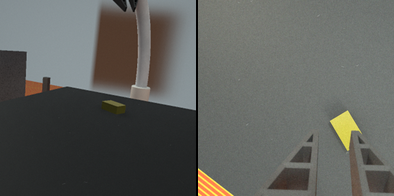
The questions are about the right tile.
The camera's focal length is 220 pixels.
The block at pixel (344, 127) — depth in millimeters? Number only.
389
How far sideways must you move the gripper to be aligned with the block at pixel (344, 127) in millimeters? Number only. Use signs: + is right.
27
